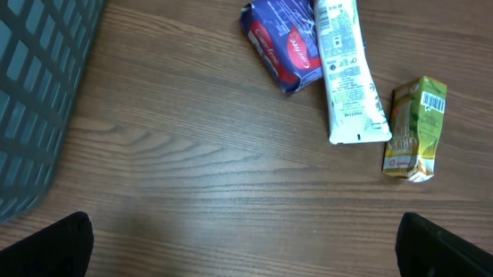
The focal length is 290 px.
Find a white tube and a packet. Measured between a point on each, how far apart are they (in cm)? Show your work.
White tube: at (358, 121), depth ≈ 36.1 cm
Packet: at (418, 112), depth ≈ 37.2 cm
Gap in the image plane ≈ 8.3 cm
Depth gap = 37.2 − 36.1 = 1.1 cm
Total distance = √(gap in the image plane² + depth gap²) = √(8.3² + 1.1²) = 8.4 cm
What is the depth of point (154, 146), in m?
0.358
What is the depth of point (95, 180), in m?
0.337
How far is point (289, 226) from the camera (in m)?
0.364
